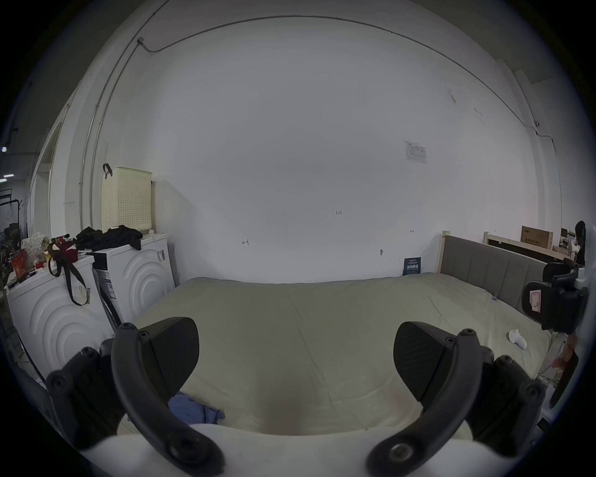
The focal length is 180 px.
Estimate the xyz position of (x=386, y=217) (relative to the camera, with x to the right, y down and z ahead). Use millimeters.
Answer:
(638, -157, 1167)

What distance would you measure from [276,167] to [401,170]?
3.029ft

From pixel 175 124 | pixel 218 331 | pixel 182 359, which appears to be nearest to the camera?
pixel 182 359

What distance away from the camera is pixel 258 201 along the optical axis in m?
1.141

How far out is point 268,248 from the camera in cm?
118.9

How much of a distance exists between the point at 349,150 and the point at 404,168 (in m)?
0.460

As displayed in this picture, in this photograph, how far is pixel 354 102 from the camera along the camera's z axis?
40.18 inches

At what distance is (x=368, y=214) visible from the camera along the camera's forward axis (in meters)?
1.163

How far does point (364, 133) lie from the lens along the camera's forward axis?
106.8cm

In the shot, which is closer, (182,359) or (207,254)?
(182,359)

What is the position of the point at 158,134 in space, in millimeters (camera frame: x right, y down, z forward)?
(-1207, -901, 1021)

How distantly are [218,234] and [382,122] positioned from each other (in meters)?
1.483

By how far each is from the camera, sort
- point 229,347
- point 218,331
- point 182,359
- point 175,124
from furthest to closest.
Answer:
1. point 175,124
2. point 218,331
3. point 229,347
4. point 182,359

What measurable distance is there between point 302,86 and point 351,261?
1372 millimetres

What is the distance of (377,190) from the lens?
3.731 ft

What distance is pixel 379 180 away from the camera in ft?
3.692

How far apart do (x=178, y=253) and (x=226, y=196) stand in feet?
2.026

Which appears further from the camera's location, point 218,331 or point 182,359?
point 218,331

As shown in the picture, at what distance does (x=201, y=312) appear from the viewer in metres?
0.722

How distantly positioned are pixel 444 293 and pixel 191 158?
1969mm

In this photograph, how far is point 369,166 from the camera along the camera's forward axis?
110.9 cm

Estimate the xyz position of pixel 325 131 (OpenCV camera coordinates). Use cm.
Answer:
(18.6, -74.8, 106.8)
